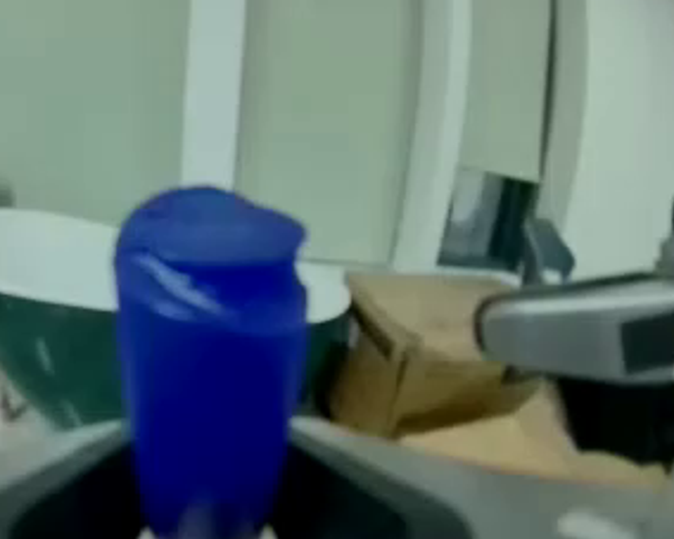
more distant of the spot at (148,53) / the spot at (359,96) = The spot at (359,96).
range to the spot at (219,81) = 117 cm.
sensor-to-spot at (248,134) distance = 142 cm.
